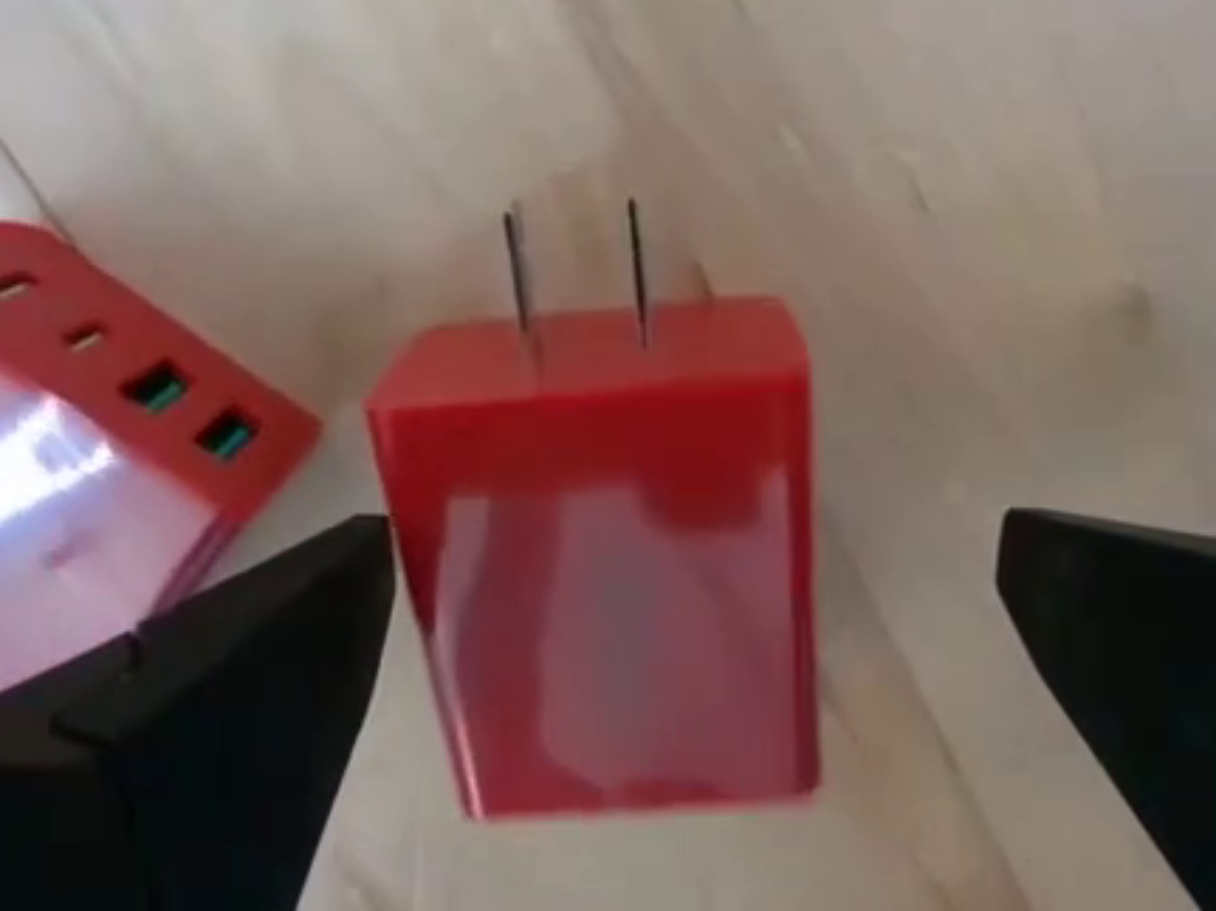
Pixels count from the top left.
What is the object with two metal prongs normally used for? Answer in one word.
charging

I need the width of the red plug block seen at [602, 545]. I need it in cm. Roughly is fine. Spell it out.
Four centimetres.

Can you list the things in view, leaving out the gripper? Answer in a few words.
two red chargers on a pale surface

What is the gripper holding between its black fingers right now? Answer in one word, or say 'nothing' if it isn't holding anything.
nothing

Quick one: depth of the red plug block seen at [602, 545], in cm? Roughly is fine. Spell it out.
Ten centimetres.

